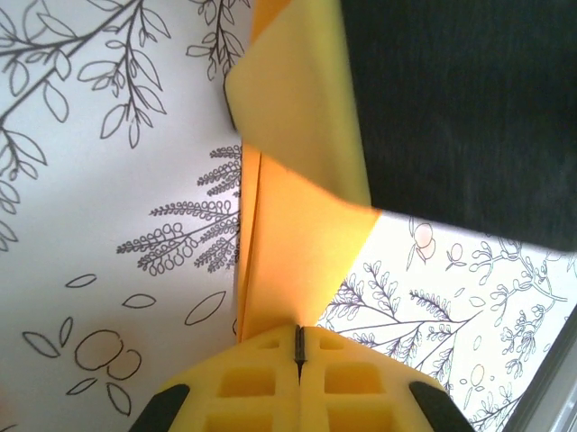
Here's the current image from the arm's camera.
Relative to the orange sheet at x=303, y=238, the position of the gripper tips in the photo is lower.
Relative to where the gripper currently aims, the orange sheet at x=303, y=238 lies 0.0 in to the right and 1.0 in up.
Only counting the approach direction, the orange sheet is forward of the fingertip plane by 0.4 in.
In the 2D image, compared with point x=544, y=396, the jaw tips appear higher.
